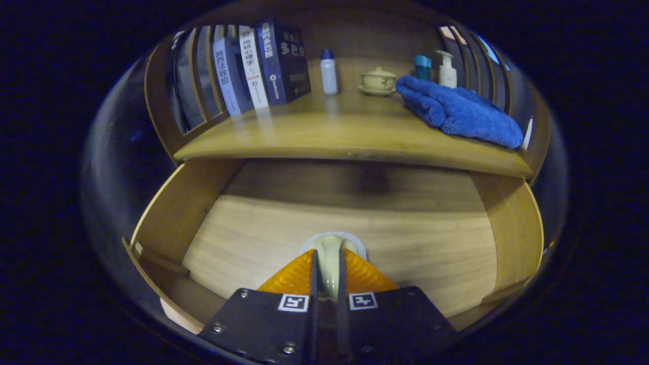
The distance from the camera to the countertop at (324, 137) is 149 millimeters.
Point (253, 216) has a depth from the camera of 231 millimeters.
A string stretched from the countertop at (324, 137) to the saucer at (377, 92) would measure 220 millimeters.
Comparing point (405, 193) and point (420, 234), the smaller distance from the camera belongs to point (420, 234).
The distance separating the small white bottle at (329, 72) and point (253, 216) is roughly 336 millimeters.
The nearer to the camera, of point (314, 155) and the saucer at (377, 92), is point (314, 155).
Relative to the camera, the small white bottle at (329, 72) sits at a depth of 252 millimeters.
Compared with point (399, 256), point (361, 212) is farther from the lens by 54 millimeters.
